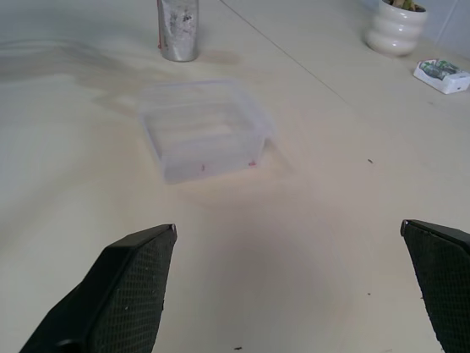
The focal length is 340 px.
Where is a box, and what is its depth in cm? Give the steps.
Pixel: (440, 74)
Opposite edges: (419, 62), (466, 89)
Apparent span = sqrt((466 - 419)^2 + (89 - 62)^2) = 54 px
Actual span ≈ 8.7 cm
Distance = focal length * actual span / apparent span = 340 * 8.7 / 54 = 54.8 cm
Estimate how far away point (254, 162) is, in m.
0.32
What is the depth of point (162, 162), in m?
0.27
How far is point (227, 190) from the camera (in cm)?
28.8
